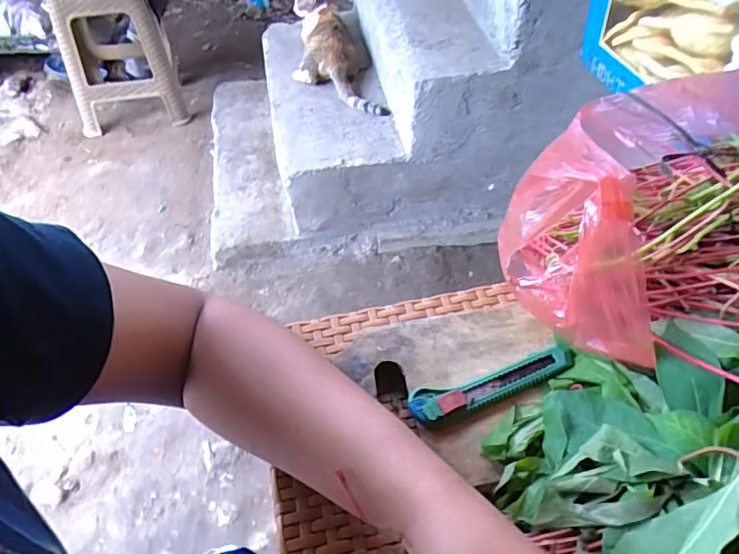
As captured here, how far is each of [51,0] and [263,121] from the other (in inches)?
31.53

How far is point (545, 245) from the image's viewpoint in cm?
43.2

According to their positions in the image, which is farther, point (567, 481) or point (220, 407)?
point (220, 407)

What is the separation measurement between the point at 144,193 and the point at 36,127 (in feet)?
2.31

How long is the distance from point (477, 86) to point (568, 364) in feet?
3.24

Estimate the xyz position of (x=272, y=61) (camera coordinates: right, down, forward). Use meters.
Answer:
(-0.318, -0.712, 1.776)

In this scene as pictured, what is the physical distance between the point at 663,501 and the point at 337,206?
1247 millimetres

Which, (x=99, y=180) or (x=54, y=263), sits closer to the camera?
(x=54, y=263)

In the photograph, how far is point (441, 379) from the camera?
44.9 cm

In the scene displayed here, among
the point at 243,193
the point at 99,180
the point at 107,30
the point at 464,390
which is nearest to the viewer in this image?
the point at 464,390

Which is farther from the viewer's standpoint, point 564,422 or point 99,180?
point 99,180

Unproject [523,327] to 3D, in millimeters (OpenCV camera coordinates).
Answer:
(137, 45, 479)

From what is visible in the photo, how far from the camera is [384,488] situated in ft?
0.96

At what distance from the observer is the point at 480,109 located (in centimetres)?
132.6

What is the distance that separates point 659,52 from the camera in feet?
2.57

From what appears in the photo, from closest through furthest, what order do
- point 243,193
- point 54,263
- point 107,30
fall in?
point 54,263, point 243,193, point 107,30

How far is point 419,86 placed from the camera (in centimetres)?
126.6

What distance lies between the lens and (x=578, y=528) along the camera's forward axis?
33.3 centimetres

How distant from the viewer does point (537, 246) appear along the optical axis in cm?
43.8

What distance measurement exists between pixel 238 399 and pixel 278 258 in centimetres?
120.1

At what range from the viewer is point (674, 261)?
1.286ft

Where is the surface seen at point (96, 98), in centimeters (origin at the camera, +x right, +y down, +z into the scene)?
(-102.0, -66.7, 201.3)

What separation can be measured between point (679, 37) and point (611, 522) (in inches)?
28.02
